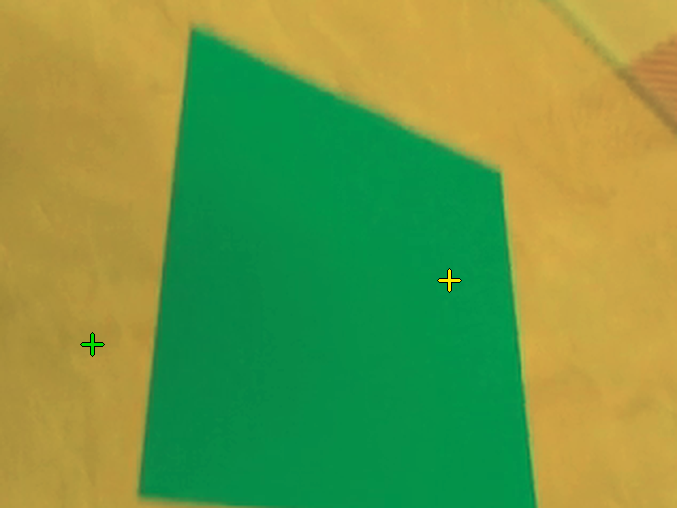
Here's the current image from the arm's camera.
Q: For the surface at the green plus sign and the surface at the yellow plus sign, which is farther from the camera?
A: The surface at the yellow plus sign
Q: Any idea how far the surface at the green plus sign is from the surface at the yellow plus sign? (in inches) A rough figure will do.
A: About 7 inches
